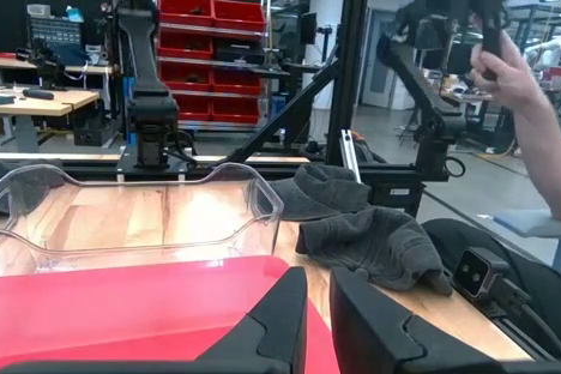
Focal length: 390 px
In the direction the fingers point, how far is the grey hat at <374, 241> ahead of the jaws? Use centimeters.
35
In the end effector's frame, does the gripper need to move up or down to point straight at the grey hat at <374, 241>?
down
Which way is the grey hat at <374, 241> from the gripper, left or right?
right
